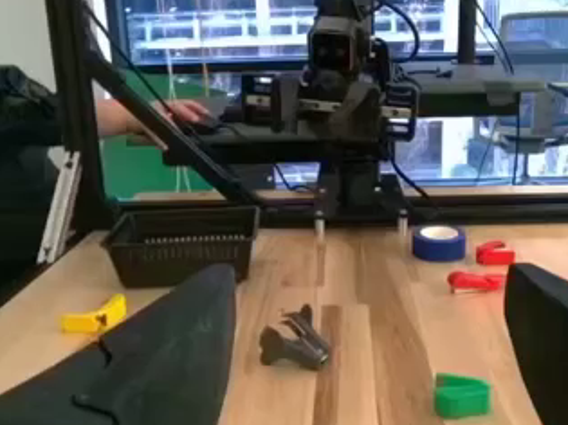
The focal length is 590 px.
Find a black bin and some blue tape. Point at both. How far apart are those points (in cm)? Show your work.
Black bin: at (163, 245), depth ≈ 59.4 cm
Blue tape: at (440, 240), depth ≈ 65.5 cm
Offset in the image plane ≈ 29.4 cm
Depth offset = 65.5 − 59.4 = 6.1 cm
Straight-line distance = √(offset in the image plane² + depth offset²) = √(29.4² + 6.1²) = 30.0 cm
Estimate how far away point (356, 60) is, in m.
0.600
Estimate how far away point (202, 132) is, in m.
1.117
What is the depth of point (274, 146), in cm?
111.3
